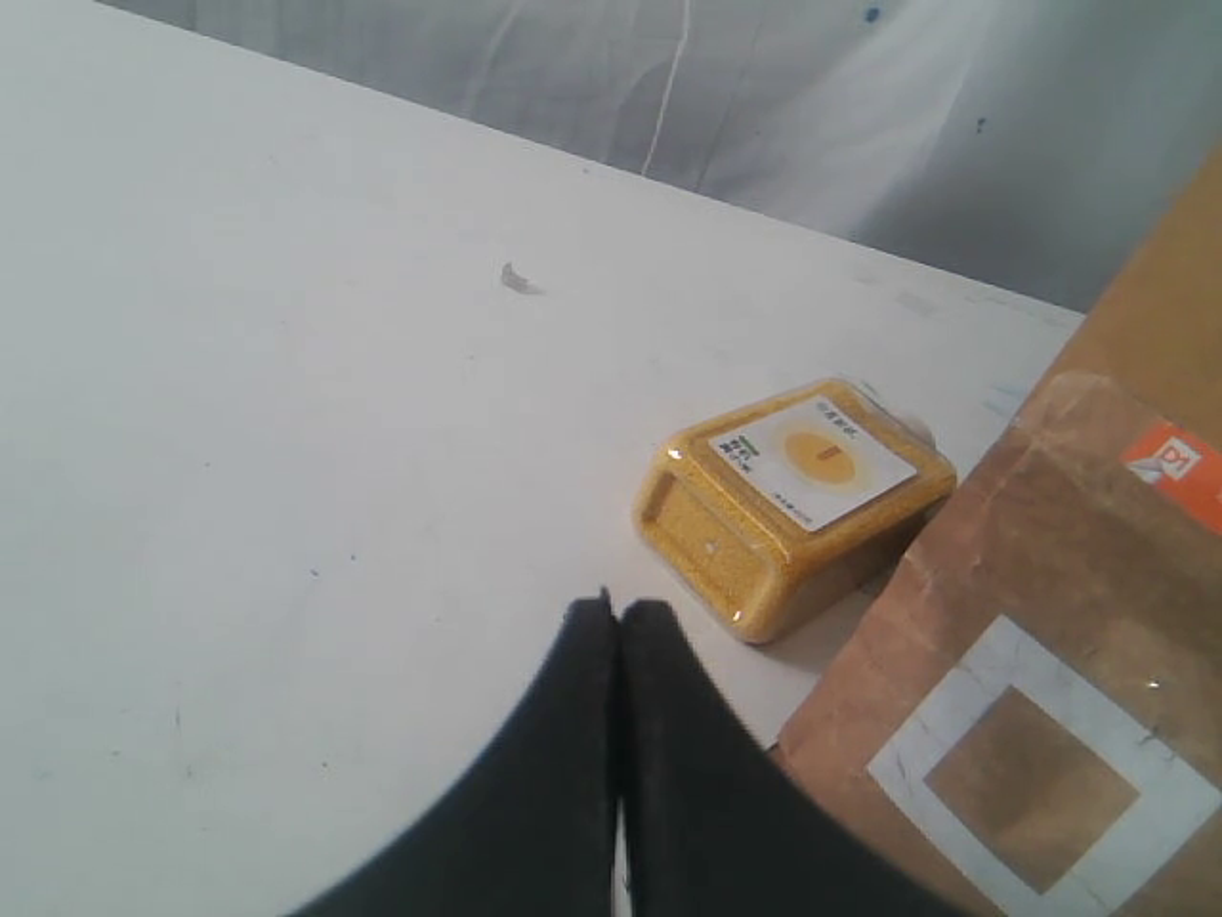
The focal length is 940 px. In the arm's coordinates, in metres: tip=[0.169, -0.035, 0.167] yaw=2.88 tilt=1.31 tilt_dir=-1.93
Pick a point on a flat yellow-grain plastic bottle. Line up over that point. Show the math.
Flat yellow-grain plastic bottle: pixel (793, 501)
Where the gripper would land: below the image
Offset right in the image ~ 0.119 m
Offset up in the image ~ 0.202 m
Image right, in the arm's axes = (cos(yaw), sin(yaw)) = (cos(2.88), sin(2.88)) = (-0.966, 0.259)
Image up, in the arm's axes = (-sin(yaw), cos(yaw)) = (-0.259, -0.966)
Move = offset right * image right + offset up * image up = 0.119 * (-0.966, 0.259) + 0.202 * (-0.259, -0.966) = (-0.167, -0.164) m
New position = tip + move = (0.169, -0.035) + (-0.167, -0.164) = (0.002, -0.199) m
Length of the move = sqrt((-0.167)**2 + (-0.164)**2) = 0.234 m
Lined up already (within 0.02 m)? 0.234 >= 0.02, so no
